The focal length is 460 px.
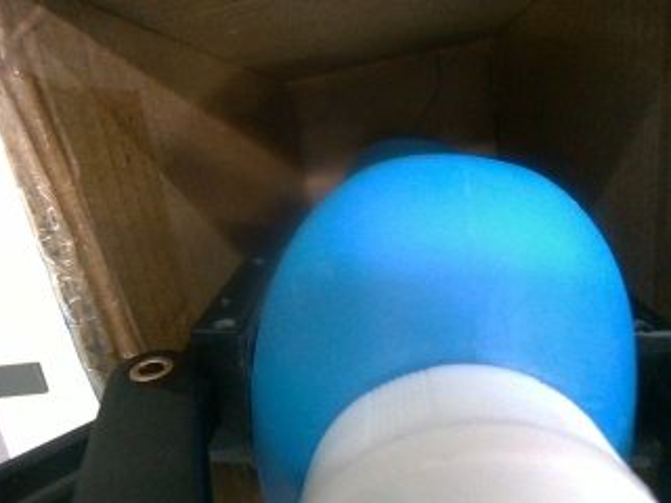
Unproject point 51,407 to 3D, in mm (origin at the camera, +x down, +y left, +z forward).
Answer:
(97, 175, 292)

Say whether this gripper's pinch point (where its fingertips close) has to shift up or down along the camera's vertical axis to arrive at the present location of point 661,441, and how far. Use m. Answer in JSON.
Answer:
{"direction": "down", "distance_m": 0.024}

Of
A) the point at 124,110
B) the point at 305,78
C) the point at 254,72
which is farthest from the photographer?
the point at 305,78

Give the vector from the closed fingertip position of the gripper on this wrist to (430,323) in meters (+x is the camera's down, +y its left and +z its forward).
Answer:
(0.003, 0.003, -0.045)

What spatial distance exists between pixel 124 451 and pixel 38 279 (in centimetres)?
25.5

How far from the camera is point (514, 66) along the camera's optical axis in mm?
168

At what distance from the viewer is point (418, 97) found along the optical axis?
0.203 metres

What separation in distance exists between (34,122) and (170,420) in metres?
0.045

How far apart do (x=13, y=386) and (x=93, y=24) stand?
0.955ft

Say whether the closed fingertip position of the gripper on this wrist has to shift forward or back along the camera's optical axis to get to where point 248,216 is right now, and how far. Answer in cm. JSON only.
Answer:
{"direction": "forward", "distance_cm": 3.1}

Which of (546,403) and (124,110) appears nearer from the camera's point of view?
(546,403)

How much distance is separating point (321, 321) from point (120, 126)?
5.1cm

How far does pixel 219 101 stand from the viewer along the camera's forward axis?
0.128 m

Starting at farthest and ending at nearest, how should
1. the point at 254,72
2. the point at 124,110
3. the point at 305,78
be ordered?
the point at 305,78 → the point at 254,72 → the point at 124,110

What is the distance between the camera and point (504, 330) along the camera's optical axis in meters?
0.067

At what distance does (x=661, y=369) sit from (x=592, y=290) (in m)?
0.022

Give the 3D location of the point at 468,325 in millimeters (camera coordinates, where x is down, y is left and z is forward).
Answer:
(11, -20, 67)

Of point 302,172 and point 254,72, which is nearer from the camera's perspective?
point 254,72

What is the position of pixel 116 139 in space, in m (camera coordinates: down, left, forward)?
(-0.020, 0.039, 0.083)

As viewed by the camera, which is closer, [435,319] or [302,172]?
[435,319]

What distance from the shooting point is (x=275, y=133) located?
18.0cm

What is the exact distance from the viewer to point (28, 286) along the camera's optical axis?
273 millimetres

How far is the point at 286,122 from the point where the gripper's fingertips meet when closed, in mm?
112

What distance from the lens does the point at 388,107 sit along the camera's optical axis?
20.6 cm

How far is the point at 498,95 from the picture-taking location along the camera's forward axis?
191 millimetres

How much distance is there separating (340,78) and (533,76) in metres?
0.086

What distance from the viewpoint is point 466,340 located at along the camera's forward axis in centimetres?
6.7
